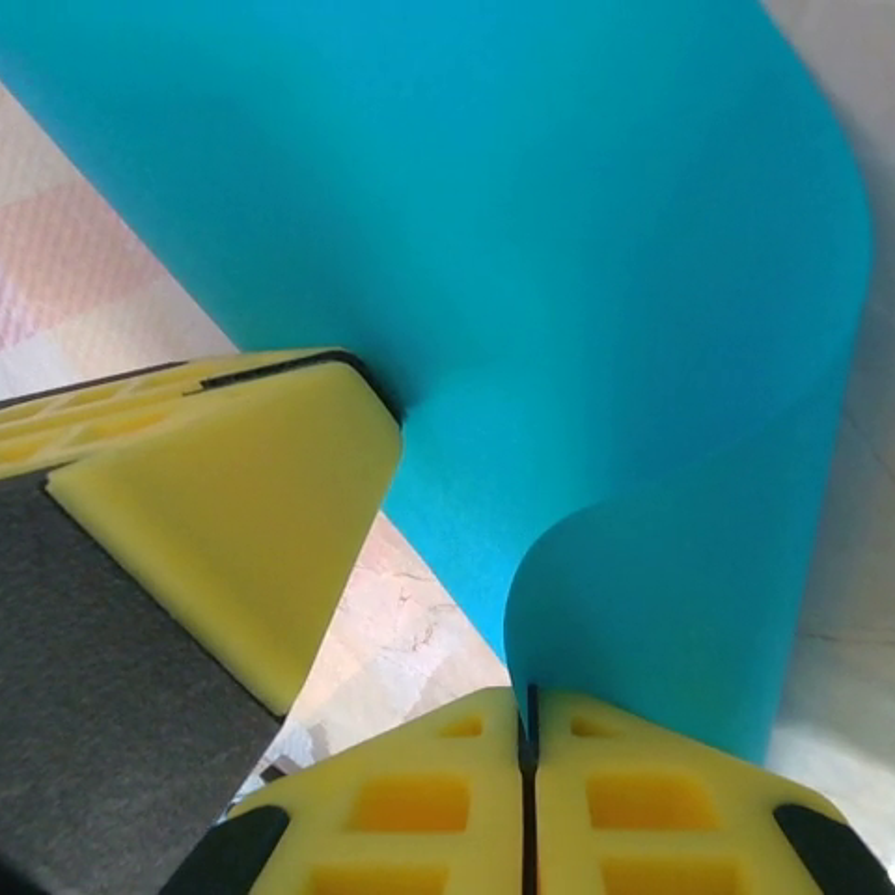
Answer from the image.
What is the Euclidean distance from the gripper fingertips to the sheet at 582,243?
6.0 centimeters in a straight line.

